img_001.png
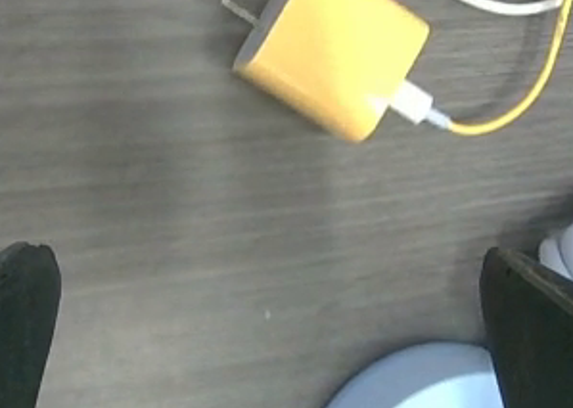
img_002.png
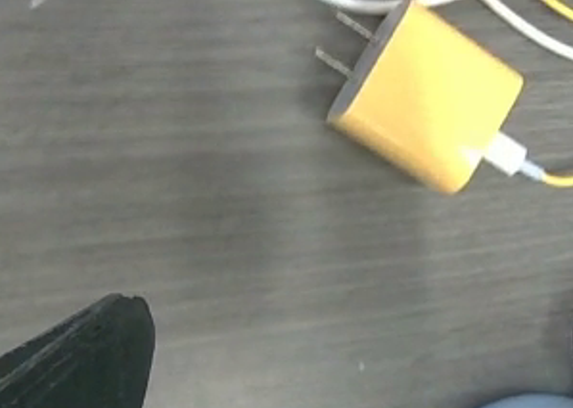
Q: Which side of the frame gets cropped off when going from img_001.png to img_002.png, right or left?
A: right
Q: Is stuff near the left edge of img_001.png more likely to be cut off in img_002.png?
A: no
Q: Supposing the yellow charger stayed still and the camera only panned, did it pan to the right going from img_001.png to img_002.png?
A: no
